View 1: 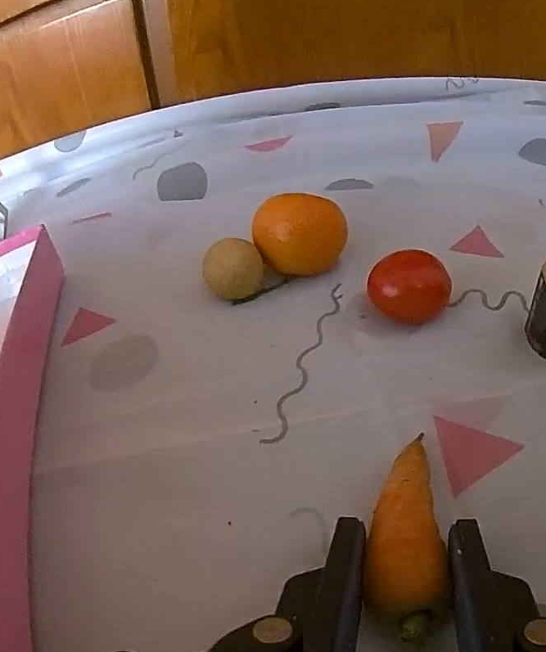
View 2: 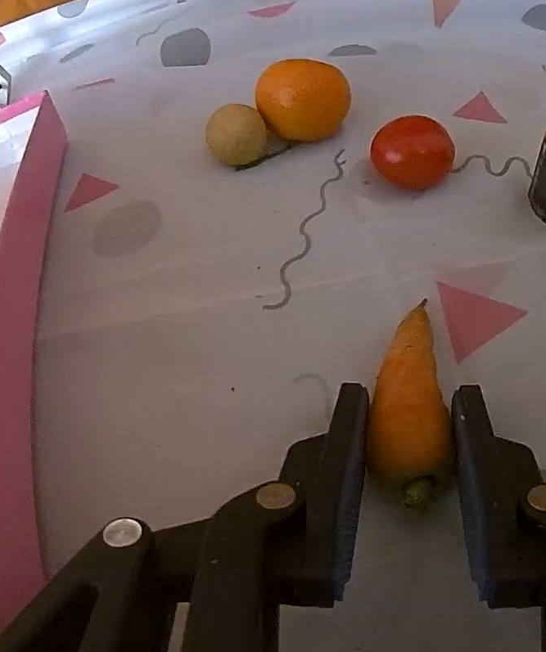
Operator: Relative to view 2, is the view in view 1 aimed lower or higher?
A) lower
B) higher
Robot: B
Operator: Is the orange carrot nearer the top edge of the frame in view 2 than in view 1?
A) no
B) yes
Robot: B
